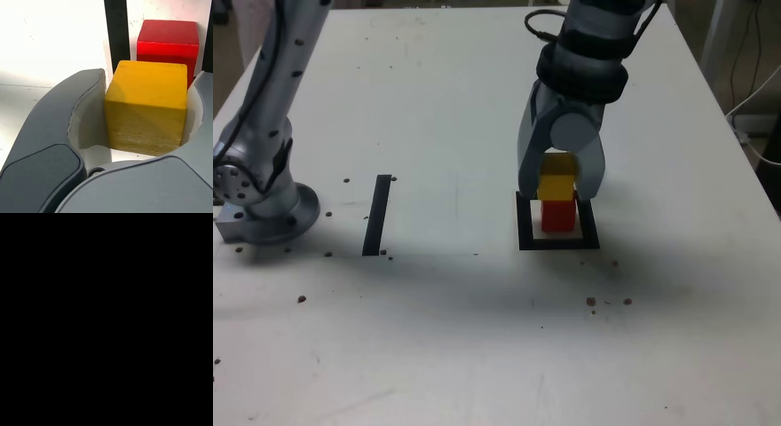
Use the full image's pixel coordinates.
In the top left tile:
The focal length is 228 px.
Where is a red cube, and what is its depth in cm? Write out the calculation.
Location: (168, 45)
Edge pixels: (136, 41), (197, 55)
Size in the image = sqrt((197 - 136)^2 + (55 - 41)^2) = 63 px
Real size: about 3.9 cm
Distance from the camera = focal length * real size / size in the image = 228 * 3.9 / 63 = 14.1 cm
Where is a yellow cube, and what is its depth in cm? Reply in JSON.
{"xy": [147, 106], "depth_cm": 10.6}
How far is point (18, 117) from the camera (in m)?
0.305
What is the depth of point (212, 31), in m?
0.173
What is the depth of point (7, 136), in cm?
34.3
